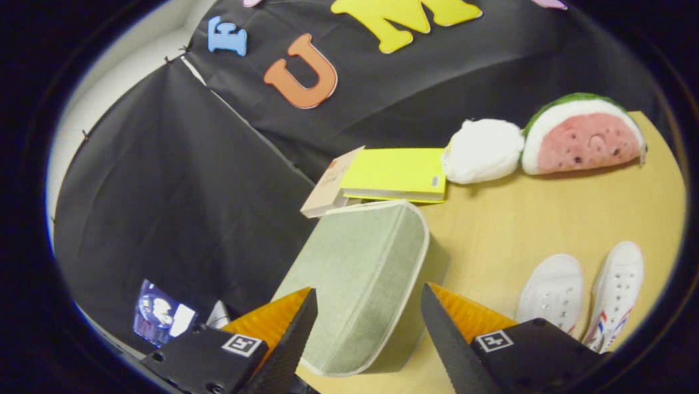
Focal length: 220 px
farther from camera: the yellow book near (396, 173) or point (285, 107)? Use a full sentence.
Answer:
Between the yellow book near (396, 173) and point (285, 107), the object deeper in the scene is point (285, 107).
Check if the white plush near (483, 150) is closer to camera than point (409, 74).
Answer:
Yes
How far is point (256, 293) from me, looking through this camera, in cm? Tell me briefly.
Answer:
The range from the camera to point (256, 293) is 85.3cm.
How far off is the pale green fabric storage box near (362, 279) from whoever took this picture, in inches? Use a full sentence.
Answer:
The pale green fabric storage box near (362, 279) is at a depth of 8.9in.
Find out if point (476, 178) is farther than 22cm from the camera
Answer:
Yes
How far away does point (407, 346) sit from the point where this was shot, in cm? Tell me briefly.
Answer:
From the lens, point (407, 346) is about 23.8cm away.
